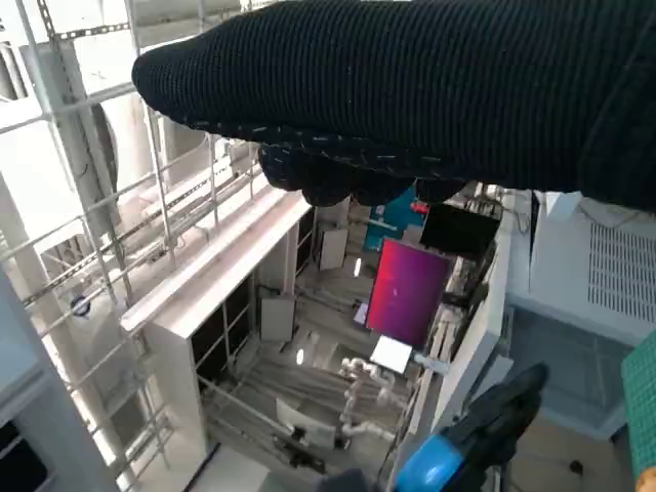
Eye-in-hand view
Going straight from pixel (482,91) to the glove at pixel (409,92) covers 1.0 cm.
Relative to the camera, the glove at pixel (409,92) sits at a depth of 6.0 cm.
The estimated depth of pixel (333,60) from the camera is 6.3 cm.
Seen from the camera, pixel (296,75) lies at a depth of 6.5 cm.
From the lens, pixel (329,104) is about 6.5 cm away.
The distance from pixel (296,75) to pixel (333,60) is 0.7 cm.
The Euclidean distance from pixel (404,111) to pixel (378,60) measures 0.8 cm.
The z-distance from the camera to pixel (289,76) is 6.6 cm.
